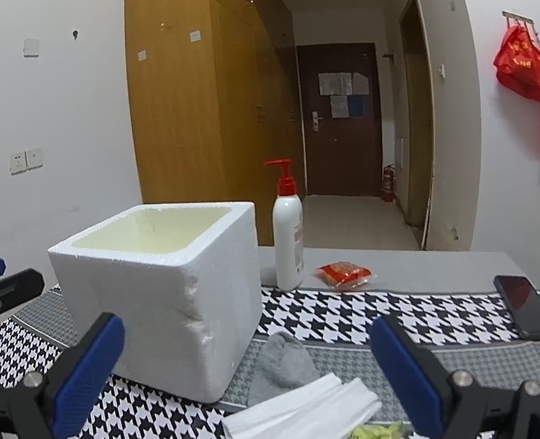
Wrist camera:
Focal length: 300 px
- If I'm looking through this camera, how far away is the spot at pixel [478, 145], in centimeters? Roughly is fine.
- 105 centimeters.
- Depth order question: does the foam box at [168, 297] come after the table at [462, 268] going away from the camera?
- No.
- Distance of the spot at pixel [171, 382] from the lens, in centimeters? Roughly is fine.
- 24 centimeters.
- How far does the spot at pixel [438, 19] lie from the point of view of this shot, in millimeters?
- 1203 millimeters.
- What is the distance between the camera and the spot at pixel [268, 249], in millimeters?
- 596 millimeters.
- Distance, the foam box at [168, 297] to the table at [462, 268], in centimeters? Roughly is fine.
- 49 centimeters.
